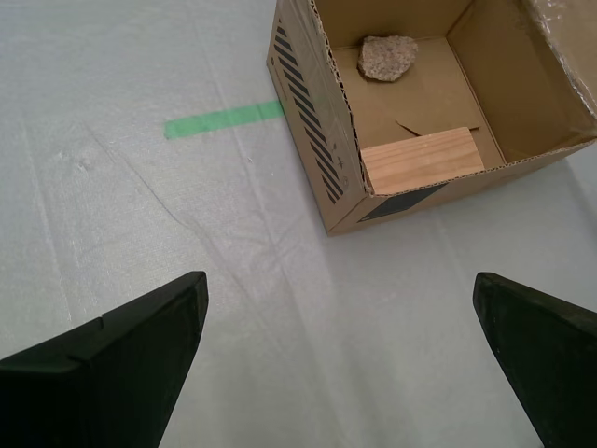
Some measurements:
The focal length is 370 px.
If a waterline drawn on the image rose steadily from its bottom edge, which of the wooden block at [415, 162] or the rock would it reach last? the rock
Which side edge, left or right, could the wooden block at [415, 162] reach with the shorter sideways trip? right
